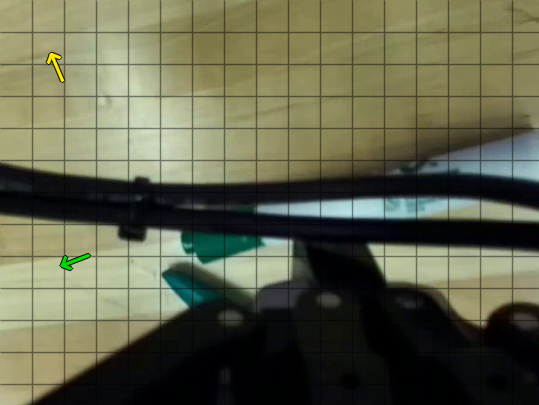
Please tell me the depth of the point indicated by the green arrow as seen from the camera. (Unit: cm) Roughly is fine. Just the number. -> 26
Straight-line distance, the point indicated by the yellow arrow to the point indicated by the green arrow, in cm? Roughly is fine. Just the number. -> 8
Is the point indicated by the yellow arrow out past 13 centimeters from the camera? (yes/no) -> yes
